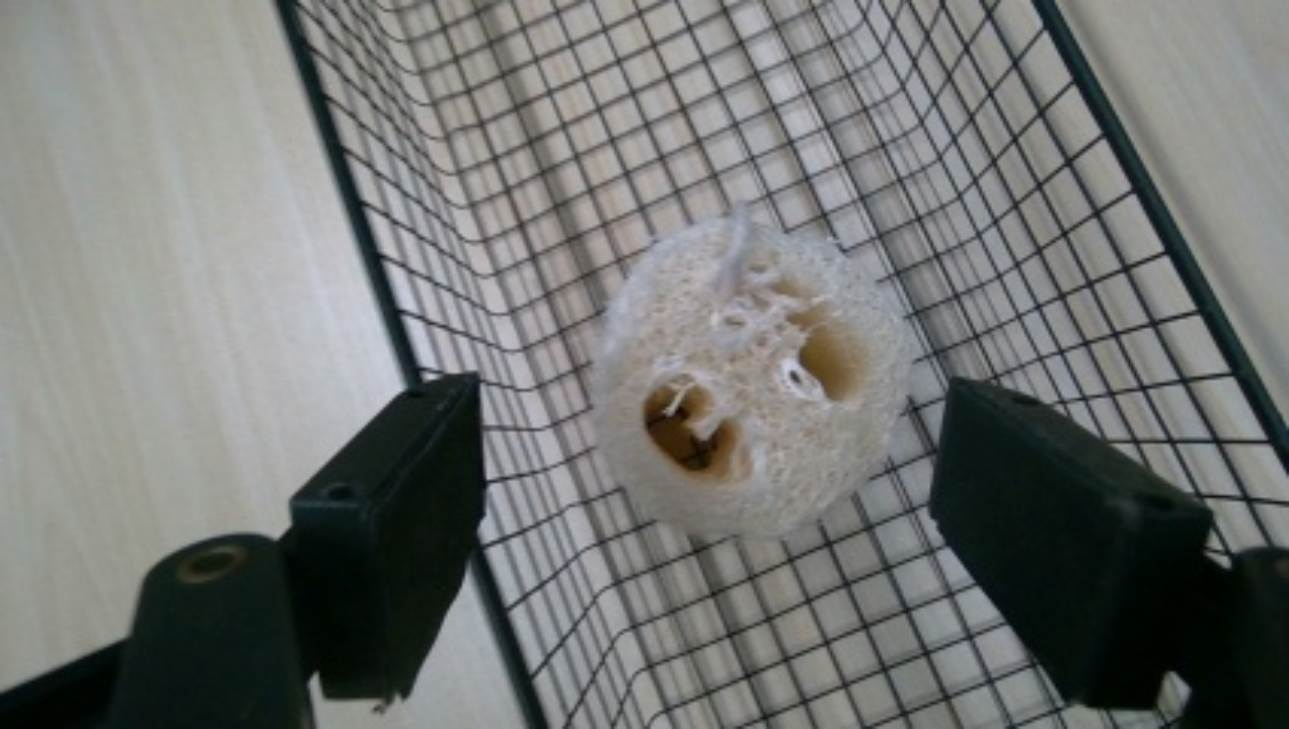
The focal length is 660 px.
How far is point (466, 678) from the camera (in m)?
0.205
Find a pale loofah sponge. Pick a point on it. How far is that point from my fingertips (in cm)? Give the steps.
Where the fingertips would meet: pixel (695, 402), depth ~ 11.2 cm
Pale loofah sponge: pixel (749, 387), depth ~ 12.5 cm
Ahead = object depth - fingertip depth = 12.5 - 11.2 = 1.3 cm
Right of the fingertips ~ 1.1 cm
Down from the fingertips ~ -0.2 cm
Distance = sqrt(ahead**2 + right**2 + down**2) = sqrt(1.3**2 + 1.1**2 + (-0.2)**2) = 1.7 cm
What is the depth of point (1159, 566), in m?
0.063
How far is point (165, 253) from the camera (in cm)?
23.4
